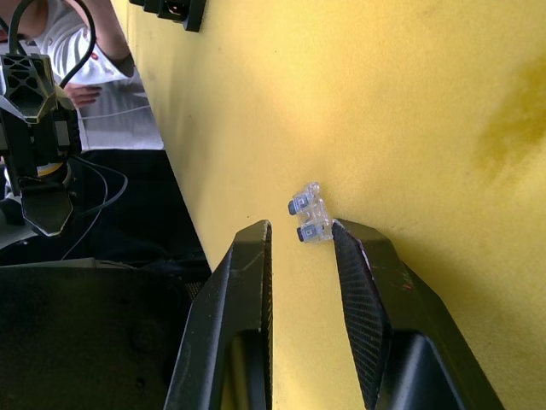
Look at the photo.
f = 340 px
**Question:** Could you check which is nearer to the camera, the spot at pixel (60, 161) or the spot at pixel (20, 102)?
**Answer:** the spot at pixel (20, 102)

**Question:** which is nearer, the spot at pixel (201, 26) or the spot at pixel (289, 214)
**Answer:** the spot at pixel (289, 214)

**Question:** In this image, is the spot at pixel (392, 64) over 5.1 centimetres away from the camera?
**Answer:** yes

